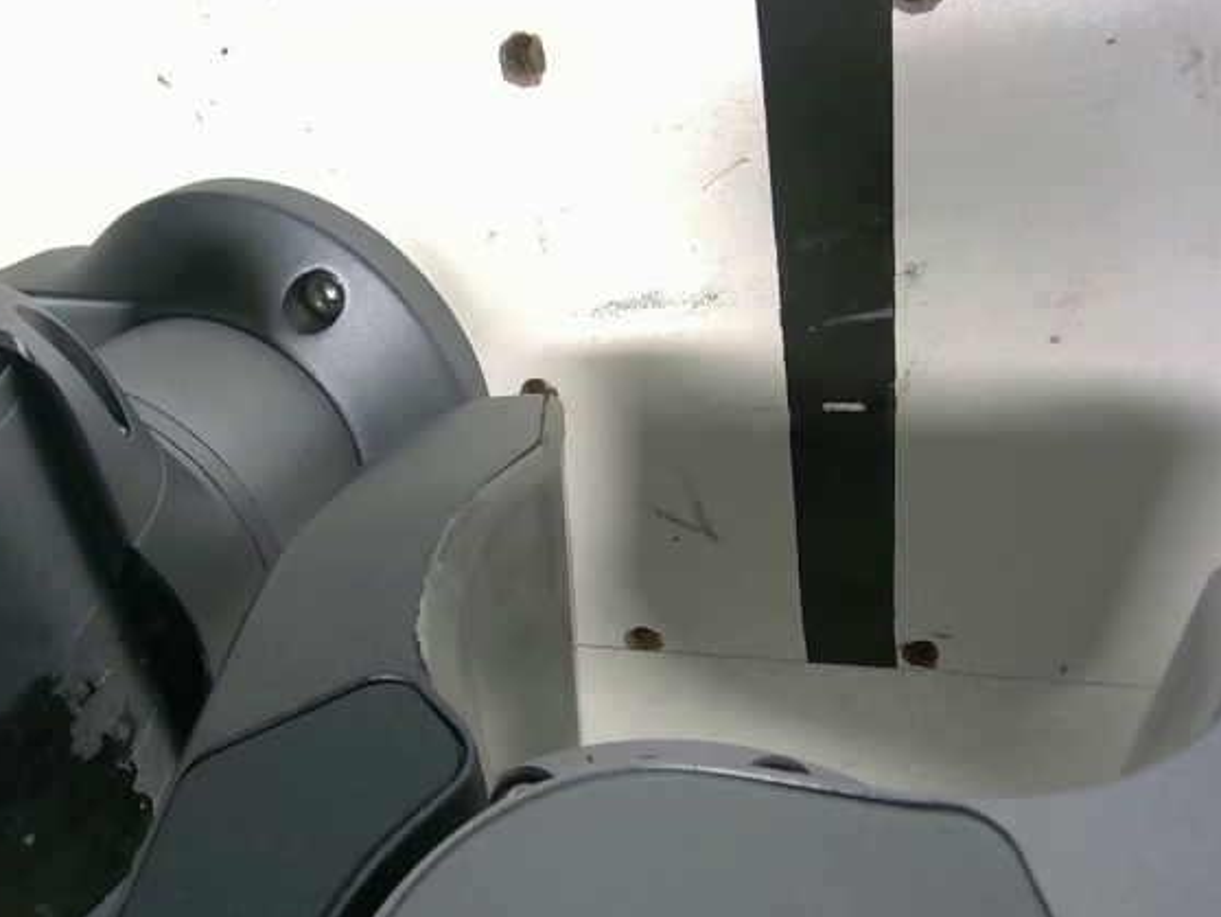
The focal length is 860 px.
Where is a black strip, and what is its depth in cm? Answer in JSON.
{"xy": [826, 7], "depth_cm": 13.1}
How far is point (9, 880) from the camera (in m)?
0.11
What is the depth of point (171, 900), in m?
0.06
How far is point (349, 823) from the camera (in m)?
0.06
